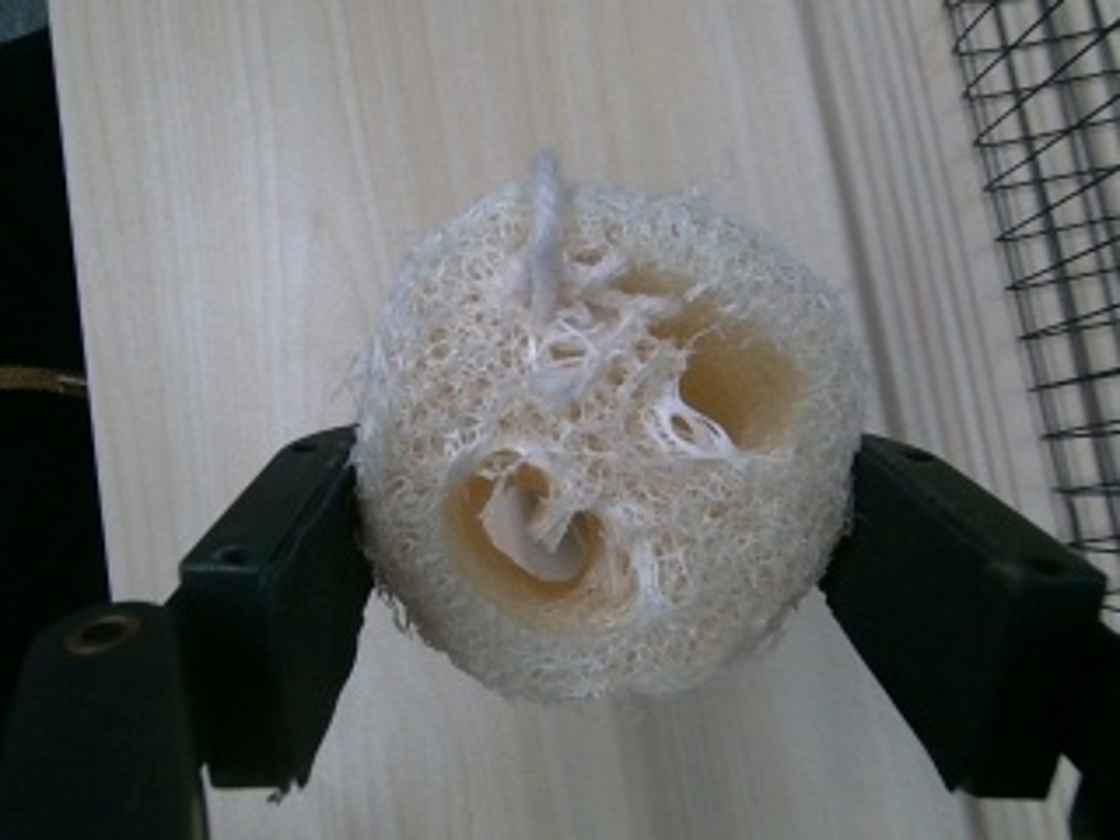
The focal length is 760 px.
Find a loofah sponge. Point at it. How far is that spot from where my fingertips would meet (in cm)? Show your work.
Where the fingertips would meet: pixel (583, 464), depth ≈ 11.2 cm
Loofah sponge: pixel (614, 372), depth ≈ 8.2 cm
Ahead = object depth − fingertip depth = 8.2 − 11.2 = -3.0 cm
Right of the fingertips ≈ 0.1 cm
Down from the fingertips ≈ -1.2 cm
Distance = √(ahead² + right² + down²) = √((-3.0)² + 0.1² + (-1.2)²) = 3.2 cm
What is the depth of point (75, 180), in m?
0.214
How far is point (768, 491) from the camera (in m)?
0.083
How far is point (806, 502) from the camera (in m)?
0.085
